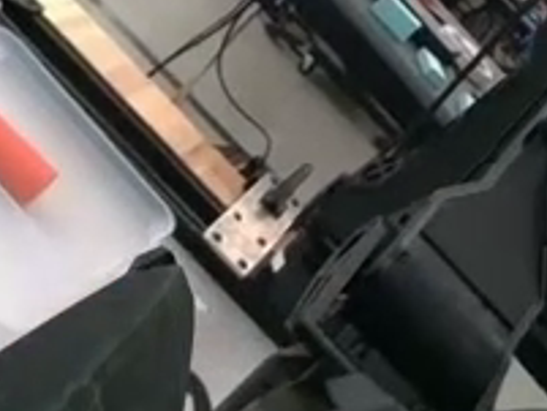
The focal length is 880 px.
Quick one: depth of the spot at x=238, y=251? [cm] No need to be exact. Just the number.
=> 73
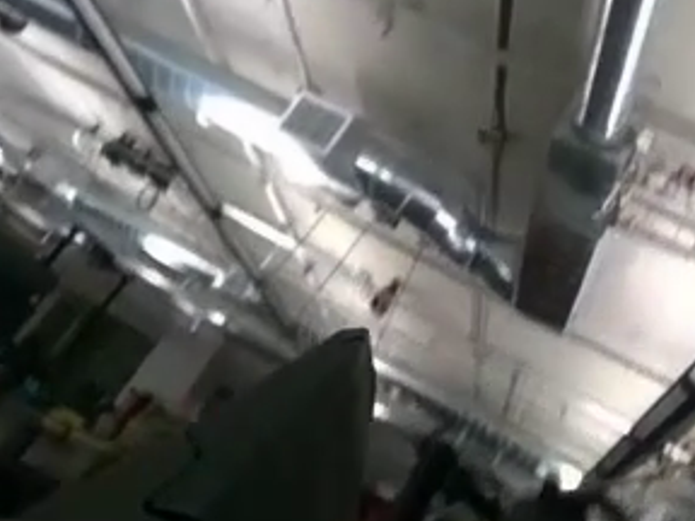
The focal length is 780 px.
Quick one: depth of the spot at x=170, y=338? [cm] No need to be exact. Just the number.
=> 571
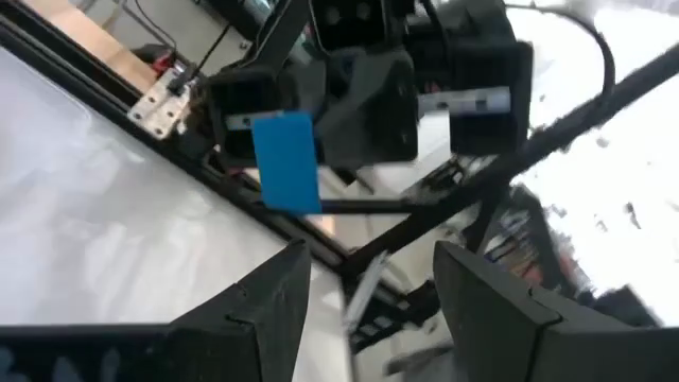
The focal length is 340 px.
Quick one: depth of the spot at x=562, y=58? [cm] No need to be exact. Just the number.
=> 315
